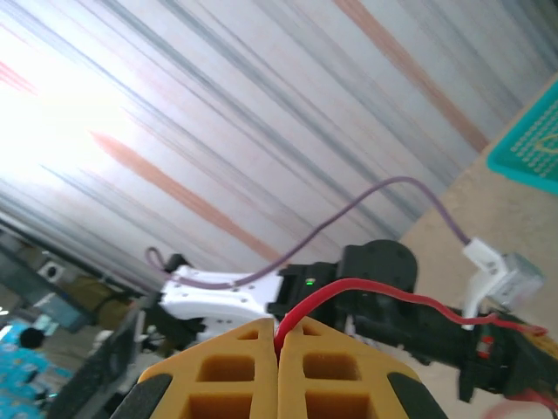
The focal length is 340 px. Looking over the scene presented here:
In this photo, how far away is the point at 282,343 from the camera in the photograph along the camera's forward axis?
0.247ft

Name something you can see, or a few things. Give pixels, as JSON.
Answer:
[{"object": "red cable", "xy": [349, 283]}]

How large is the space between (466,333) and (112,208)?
0.707 metres

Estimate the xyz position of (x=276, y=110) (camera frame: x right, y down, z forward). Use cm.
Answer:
(0.0, -20.6, 73.2)

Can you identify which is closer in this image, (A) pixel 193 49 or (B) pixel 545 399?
(B) pixel 545 399

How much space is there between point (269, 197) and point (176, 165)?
0.718 ft

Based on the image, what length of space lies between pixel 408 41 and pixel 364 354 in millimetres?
793

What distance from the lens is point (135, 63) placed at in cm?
66.7

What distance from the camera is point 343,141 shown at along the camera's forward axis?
77.4 centimetres

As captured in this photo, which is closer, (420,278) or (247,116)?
(420,278)

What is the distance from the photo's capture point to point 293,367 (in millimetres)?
66

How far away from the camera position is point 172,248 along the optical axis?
0.809 meters

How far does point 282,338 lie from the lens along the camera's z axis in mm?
78

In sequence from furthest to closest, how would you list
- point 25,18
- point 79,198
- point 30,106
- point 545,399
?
point 79,198 → point 30,106 → point 25,18 → point 545,399

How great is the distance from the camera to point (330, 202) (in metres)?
0.818

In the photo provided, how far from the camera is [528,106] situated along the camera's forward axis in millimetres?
717

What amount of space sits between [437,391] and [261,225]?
1.552 feet

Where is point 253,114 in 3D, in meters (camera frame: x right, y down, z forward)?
(-0.050, -0.196, 0.729)
